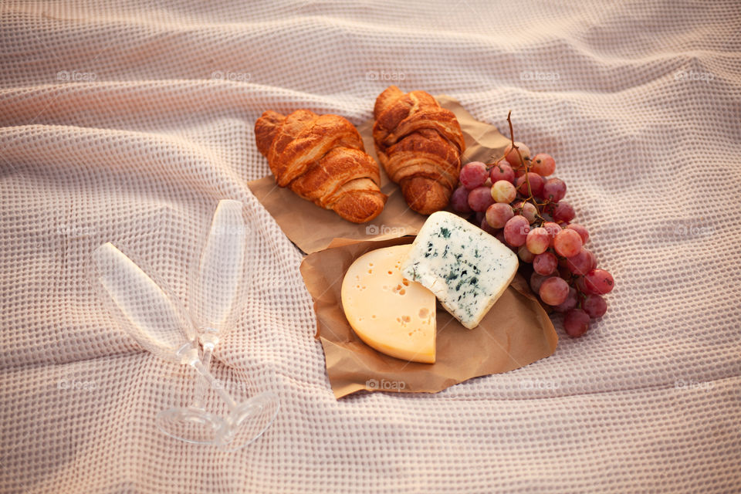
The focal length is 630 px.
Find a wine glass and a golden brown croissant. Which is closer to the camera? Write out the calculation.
Wine glass: pixel (217, 323), depth ≈ 49.2 cm
Golden brown croissant: pixel (321, 162), depth ≈ 60.4 cm
Comparison: 49.2 < 60.4
Closer: wine glass
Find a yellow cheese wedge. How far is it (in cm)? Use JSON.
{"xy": [390, 306], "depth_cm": 54.8}
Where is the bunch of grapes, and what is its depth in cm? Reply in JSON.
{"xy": [537, 231], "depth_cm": 54.1}
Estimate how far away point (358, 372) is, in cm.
52.8
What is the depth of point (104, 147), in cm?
61.4
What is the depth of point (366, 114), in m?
0.686
